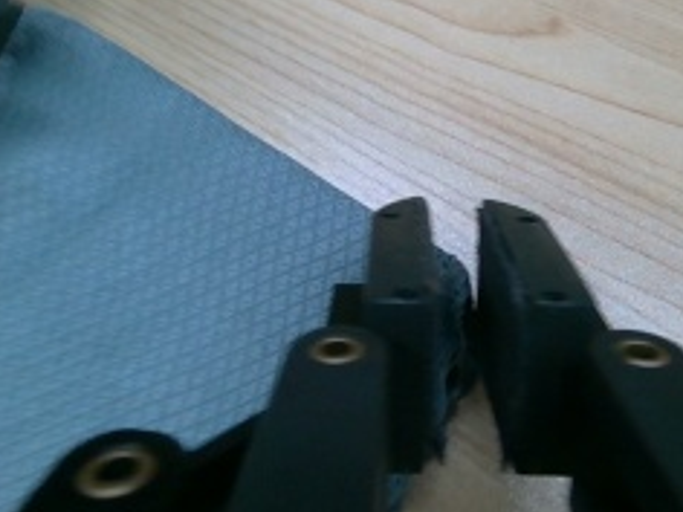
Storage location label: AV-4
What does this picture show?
A black robotic gripper is at the edge of a blue textured cloth lying on a light wooden surface.
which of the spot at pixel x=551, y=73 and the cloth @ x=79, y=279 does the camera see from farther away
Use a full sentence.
Of the spot at pixel x=551, y=73 and the cloth @ x=79, y=279, the more distant from the viewpoint is the spot at pixel x=551, y=73.
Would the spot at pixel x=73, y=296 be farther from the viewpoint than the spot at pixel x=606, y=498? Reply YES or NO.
YES
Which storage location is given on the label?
The storage location is AV-4.
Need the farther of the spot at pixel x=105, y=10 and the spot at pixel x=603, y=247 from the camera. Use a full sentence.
Ranking the spot at pixel x=105, y=10 and the spot at pixel x=603, y=247 by depth, the farther comes out as the spot at pixel x=105, y=10.
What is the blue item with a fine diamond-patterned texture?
A cloth
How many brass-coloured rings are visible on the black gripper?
Three
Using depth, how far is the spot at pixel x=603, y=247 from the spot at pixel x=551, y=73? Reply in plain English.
Straight-line distance, the spot at pixel x=603, y=247 to the spot at pixel x=551, y=73: 4.3 cm.
